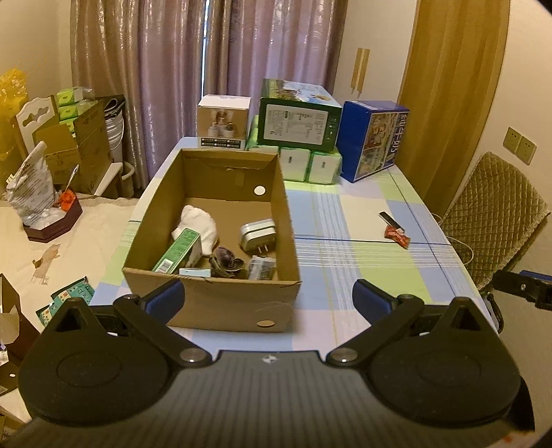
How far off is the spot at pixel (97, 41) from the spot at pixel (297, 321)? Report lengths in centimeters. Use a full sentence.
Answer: The direct distance between the spot at pixel (297, 321) and the spot at pixel (97, 41) works out to 198.8 cm.
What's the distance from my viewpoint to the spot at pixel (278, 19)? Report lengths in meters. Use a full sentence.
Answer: Looking through the camera, the spot at pixel (278, 19) is about 1.170 m away.
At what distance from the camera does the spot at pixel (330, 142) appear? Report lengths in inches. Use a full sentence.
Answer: In this image, the depth of the spot at pixel (330, 142) is roughly 25.0 in.
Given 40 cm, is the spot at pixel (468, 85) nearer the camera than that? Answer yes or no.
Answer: no
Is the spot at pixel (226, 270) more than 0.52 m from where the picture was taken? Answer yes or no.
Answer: no
